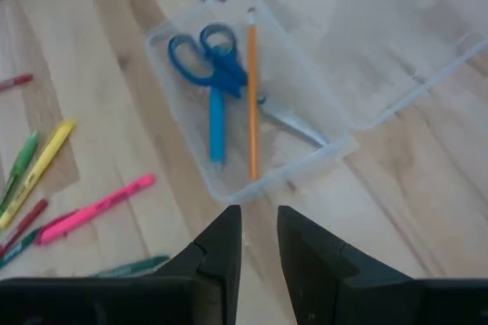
**How far should the hand move laterally to line up with the box near (322, 149)?**
7.3 centimetres to the right

**If the end effector travels 40 centimetres straight along where it's pointed, does it stop short of the box near (322, 149)? Return a boolean.**
False

